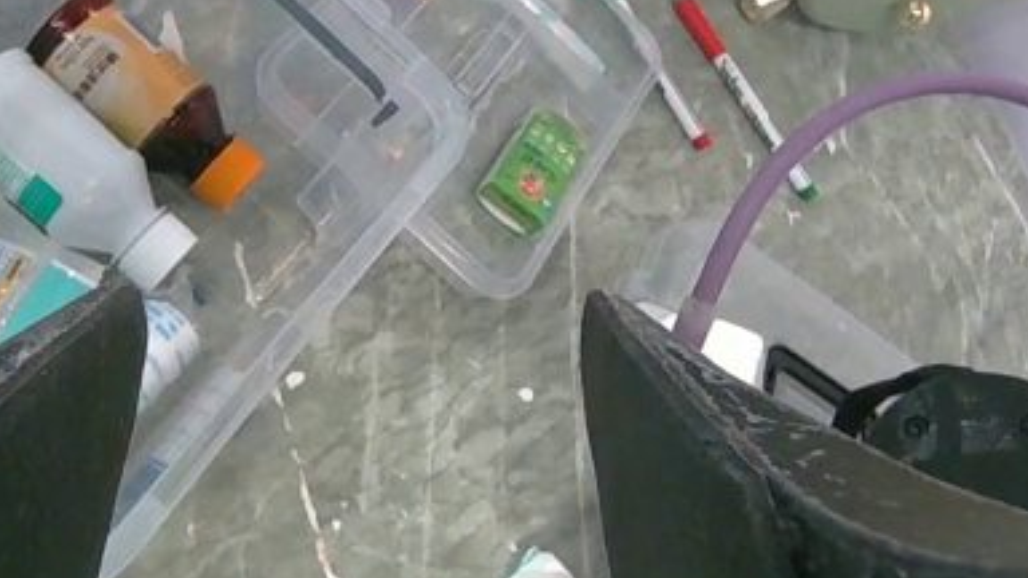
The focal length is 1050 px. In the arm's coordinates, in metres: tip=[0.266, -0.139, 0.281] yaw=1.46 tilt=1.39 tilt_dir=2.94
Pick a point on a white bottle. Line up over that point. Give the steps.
White bottle: pixel (14, 127)
Where the gripper would land: (148, 509)
Offset right in the picture ≈ -0.048 m
Offset up in the picture ≈ 0.143 m
Picture right, in the arm's axes = (cos(yaw), sin(yaw)) = (cos(1.46), sin(1.46)) = (0.111, 0.994)
Picture up, in the arm's axes = (-sin(yaw), cos(yaw)) = (-0.994, 0.111)
Move = offset right * picture right + offset up * picture up = -0.048 * (0.111, 0.994) + 0.143 * (-0.994, 0.111) = (-0.147, -0.032) m
Goal = tip + move = (0.266, -0.139) + (-0.147, -0.032) = (0.119, -0.171) m
Distance to move = sqrt((-0.147)^2 + (-0.032)^2) = 0.150 m
Lined up before the move (within 0.02 m)? 0.150 >= 0.02, so no
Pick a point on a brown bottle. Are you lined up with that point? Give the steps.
Brown bottle: pixel (132, 86)
Where the gripper would land: (148, 509)
Offset right in the picture ≈ -0.009 m
Offset up in the picture ≈ 0.172 m
Picture right, in the arm's axes = (cos(yaw), sin(yaw)) = (cos(1.46), sin(1.46)) = (0.111, 0.994)
Picture up, in the arm's axes = (-sin(yaw), cos(yaw)) = (-0.994, 0.111)
Move = offset right * picture right + offset up * picture up = -0.009 * (0.111, 0.994) + 0.172 * (-0.994, 0.111) = (-0.172, 0.010) m
Goal = tip + move = (0.266, -0.139) + (-0.172, 0.010) = (0.094, -0.129) m
Distance to move = sqrt((-0.172)^2 + 0.010^2) = 0.172 m
Lined up (within 0.02 m)? 0.172 >= 0.02, so no
